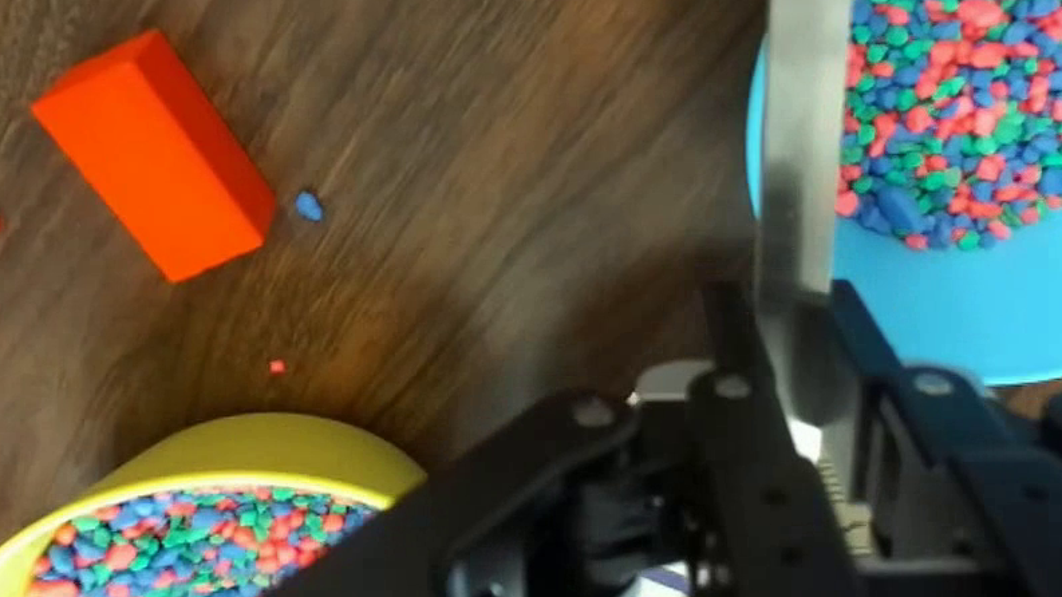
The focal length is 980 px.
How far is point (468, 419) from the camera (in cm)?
34.3
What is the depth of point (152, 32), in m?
0.262
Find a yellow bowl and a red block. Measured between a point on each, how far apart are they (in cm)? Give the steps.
Yellow bowl: at (263, 450), depth ≈ 27.3 cm
Red block: at (157, 154), depth ≈ 25.2 cm
Gap across the image ≈ 8.3 cm
Depth gap = 27.3 − 25.2 = 2.1 cm
Straight-line distance = √(gap across the image² + depth gap²) = √(8.3² + 2.1²) = 8.6 cm
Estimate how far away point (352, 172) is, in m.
0.297
